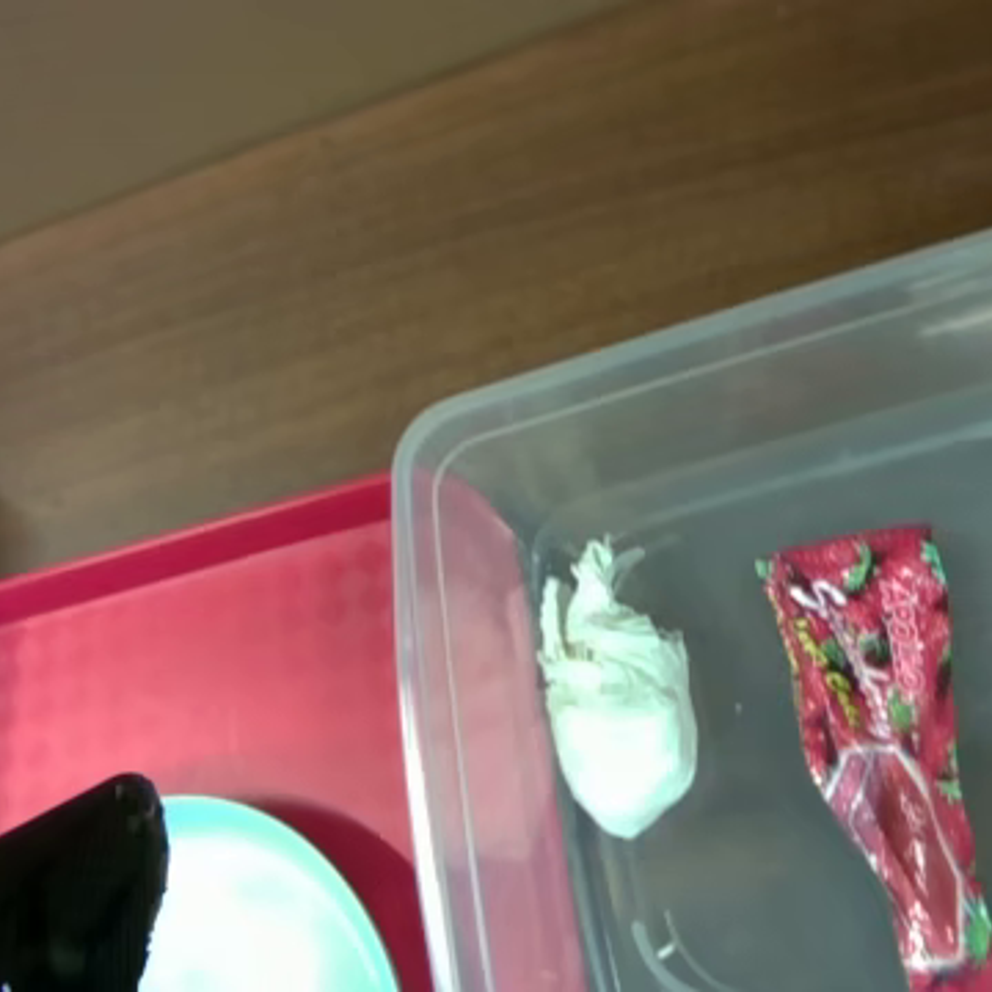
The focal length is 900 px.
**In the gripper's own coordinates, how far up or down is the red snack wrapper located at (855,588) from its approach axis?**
down by 7.3 centimeters

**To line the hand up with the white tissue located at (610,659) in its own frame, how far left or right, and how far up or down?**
right by 0.4 centimeters and down by 8.9 centimeters

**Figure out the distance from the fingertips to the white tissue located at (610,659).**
18.0 centimeters

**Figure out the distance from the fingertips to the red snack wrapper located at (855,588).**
20.5 centimeters

